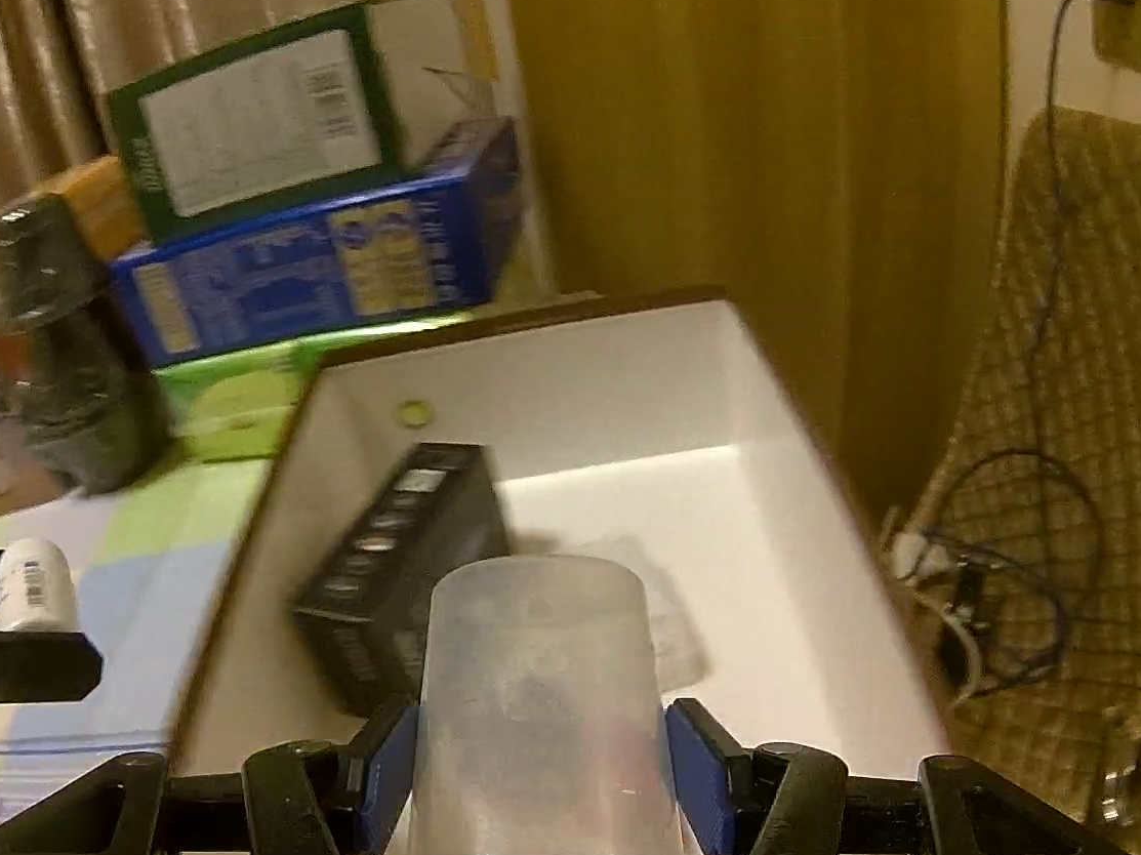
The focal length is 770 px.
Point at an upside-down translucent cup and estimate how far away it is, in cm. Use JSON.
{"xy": [540, 734], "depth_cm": 12.5}
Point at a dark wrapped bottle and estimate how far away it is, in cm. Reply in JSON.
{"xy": [64, 355], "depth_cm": 51.2}
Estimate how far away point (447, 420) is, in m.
0.467
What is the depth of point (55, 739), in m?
0.393
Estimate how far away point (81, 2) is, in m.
1.022
